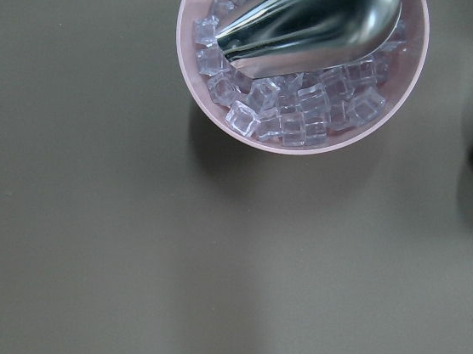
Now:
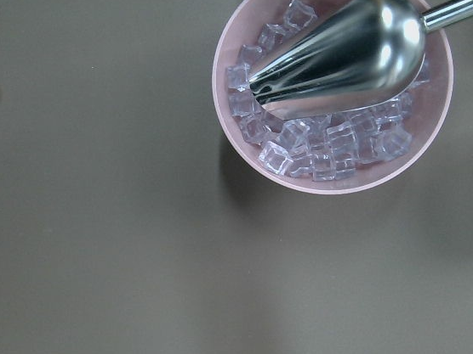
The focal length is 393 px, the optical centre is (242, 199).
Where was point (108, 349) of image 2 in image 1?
[67, 317]
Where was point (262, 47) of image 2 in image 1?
[234, 3]
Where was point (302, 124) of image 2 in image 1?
[273, 85]
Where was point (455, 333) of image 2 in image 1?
[425, 310]
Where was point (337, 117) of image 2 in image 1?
[309, 79]
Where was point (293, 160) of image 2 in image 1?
[260, 122]
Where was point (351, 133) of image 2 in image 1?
[323, 94]
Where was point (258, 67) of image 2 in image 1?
[227, 21]
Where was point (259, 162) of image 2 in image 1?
[225, 122]
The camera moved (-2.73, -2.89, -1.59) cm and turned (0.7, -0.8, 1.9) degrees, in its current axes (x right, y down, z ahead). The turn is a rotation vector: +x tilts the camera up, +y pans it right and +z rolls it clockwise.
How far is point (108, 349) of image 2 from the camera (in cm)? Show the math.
Match in image 1: (67, 317)
Lens distortion: small
Without the rotation = (67, 317) rotated by (-0.7, 0.8, -1.9) degrees = (77, 327)
Disparity in x = 77 - 108 = -31 px
Pixels from centre = 77 - 242 = -165 px
Depth = (focal length × move right - pixels from centre × move ahead) / disparity = (393 × (-2.73) - (-165) × (-1.59)) / (-31) = (-1072.89 - 262.35) / (-31) = -1335.24 / (-31) = 43.1 cm
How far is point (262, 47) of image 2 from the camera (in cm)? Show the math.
Match in image 1: (234, 3)
Lens distortion: small
Without the rotation = (234, 3) rotated by (-0.7, 0.8, -1.9) degrees = (233, 9)
Disparity in y = 9 - 47 = -38 px
Pixels from centre = 9 - 199 = -190 px
Depth = (focal length × move down - pixels from centre × move ahead) / disparity = (393 × (-2.89) - (-190) × (-1.59)) / (-38) = (-1135.77 - 302.1) / (-38) = -1437.87 / (-38) = 37.8 cm
